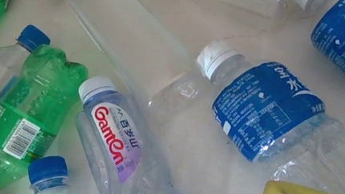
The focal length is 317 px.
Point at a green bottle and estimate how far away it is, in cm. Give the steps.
Pixel: (23, 118)
Endpoints: (0, 101), (56, 138)
Apparent span = sqrt((56 - 0)**2 + (138 - 101)**2) = 67 px
Actual span ~ 5.9 cm
Distance = focal length * actual span / apparent span = 317 * 5.9 / 67 = 27.9 cm
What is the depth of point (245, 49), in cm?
28.5
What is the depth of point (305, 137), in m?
0.19
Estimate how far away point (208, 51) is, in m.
0.25
